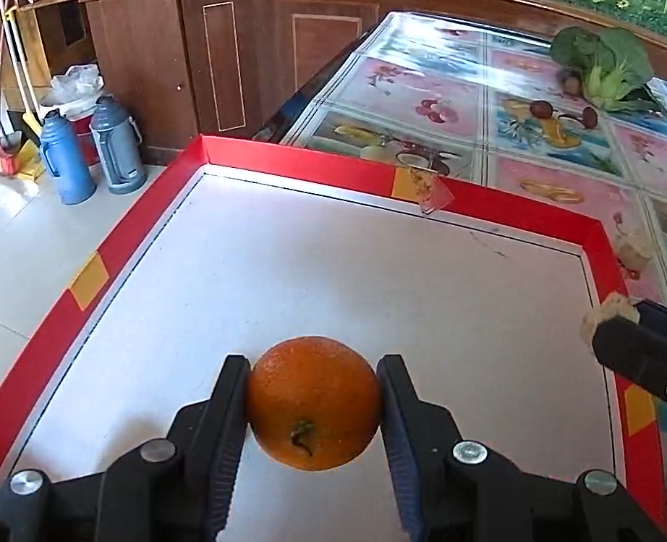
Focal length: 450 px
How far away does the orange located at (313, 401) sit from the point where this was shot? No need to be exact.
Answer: 97 millimeters
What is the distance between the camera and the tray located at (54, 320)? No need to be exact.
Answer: 160 millimeters
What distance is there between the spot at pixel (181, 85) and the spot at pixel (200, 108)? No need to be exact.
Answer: 113 millimeters
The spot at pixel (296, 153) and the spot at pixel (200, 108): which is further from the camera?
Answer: The spot at pixel (200, 108)
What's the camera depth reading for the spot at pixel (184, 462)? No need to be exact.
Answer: 74 millimeters
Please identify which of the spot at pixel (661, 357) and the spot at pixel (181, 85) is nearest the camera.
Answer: The spot at pixel (661, 357)
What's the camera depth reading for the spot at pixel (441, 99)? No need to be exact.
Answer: 398 millimeters
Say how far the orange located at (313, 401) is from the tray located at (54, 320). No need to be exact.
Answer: 129 millimeters
